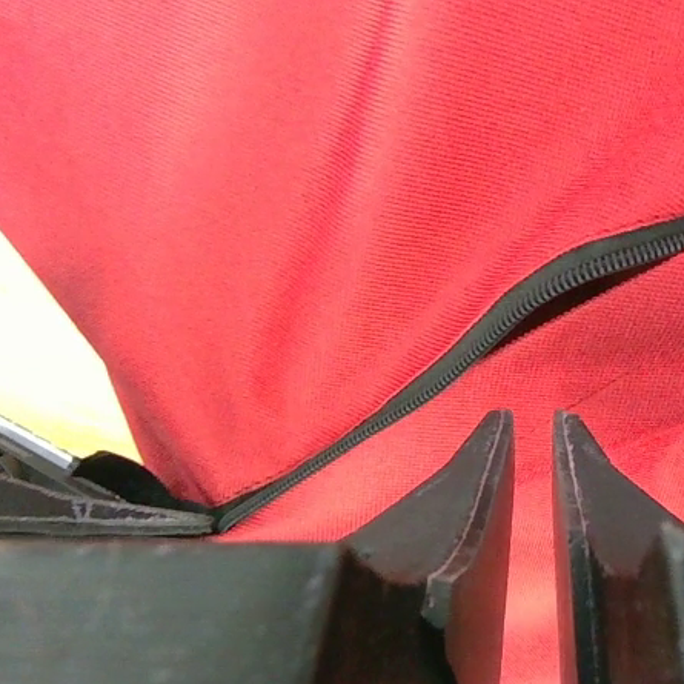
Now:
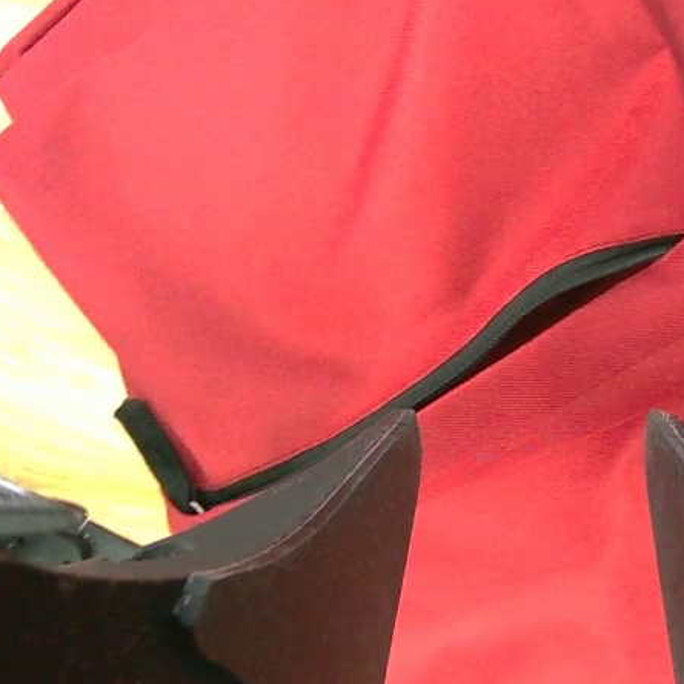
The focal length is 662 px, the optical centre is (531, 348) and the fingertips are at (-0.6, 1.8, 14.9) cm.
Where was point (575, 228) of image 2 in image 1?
[614, 192]
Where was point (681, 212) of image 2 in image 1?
out of view
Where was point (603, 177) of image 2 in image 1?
[652, 127]
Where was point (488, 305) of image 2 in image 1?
[480, 299]
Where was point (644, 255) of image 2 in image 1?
out of view
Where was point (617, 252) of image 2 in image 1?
[663, 231]
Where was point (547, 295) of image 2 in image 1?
[569, 283]
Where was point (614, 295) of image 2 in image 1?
[656, 275]
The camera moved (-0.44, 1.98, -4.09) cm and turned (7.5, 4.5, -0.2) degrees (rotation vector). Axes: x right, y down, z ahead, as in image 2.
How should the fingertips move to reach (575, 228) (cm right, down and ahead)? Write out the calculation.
Match in image 1: (614, 192)
Lens distortion: small
With the camera's turn undone = (614, 192) rotated by (-7.5, -4.5, 0.2) degrees = (561, 282)
Shift in y = 282 - 228 = 54 px
Pixels from centre = 282 - 348 = -66 px
Depth = (focal length * move down - pixels from centre * move ahead) / shift = (662 * 1.98 - (-66) * (-4.09)) / 54 = (1310.76 - 269.94) / 54 = 1040.82 / 54 = 19.3 cm
Right of the camera = (x - centre x) * depth / focal length = (575 - 531) * 19.3 / 662 = 1.3 cm
Down from the camera = (y - centre y) * depth / focal length = (228 - 348) * 19.3 / 662 = -3.5 cm
From the fingertips = (right, down, depth) - fingertips = (1.3, -3.5, 19.3) - (-0.6, 1.8, 14.9) = (1.9, -5.3, 4.4) cm
Between the fingers? no
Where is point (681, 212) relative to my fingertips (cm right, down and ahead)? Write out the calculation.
Match in image 1: out of view, so can't triangulate
Depth by eye: about 19.6 cm
Right of the camera = (x - centre x) * depth / focal length = (681 - 531) * 19.6 / 662 = 4.4 cm
Down from the camera = (y - centre y) * depth / focal length = (212 - 348) * 19.6 / 662 = -4.0 cm
From the fingertips = (right, down, depth) - fingertips = (4.4, -4.0, 19.6) - (-0.6, 1.8, 14.9) = (5.0, -5.8, 4.7) cm
Between the fingers? no
